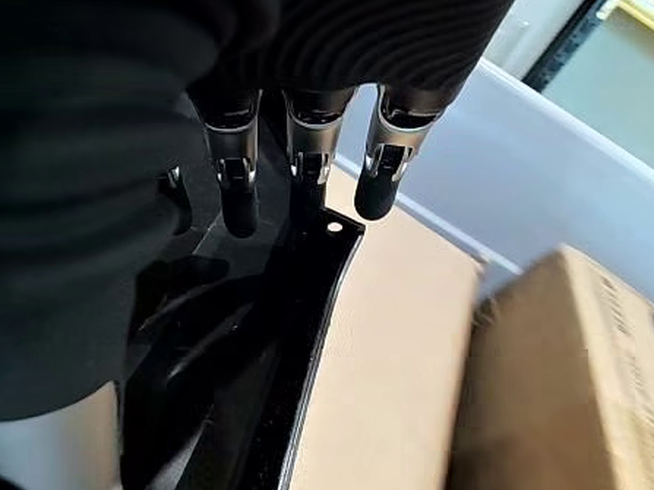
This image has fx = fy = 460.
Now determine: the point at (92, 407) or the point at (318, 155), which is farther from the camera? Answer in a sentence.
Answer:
The farther one is the point at (318, 155).
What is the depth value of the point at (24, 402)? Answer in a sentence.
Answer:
The point at (24, 402) sits about 58 millimeters away.
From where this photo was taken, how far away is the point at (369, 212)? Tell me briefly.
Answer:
Somewhere near 177 millimeters.
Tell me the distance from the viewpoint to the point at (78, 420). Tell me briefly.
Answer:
Estimated at 64 millimeters.
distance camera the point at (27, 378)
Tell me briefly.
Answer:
Approximately 56 millimeters.
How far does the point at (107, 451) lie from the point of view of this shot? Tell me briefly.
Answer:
70 millimeters or so.
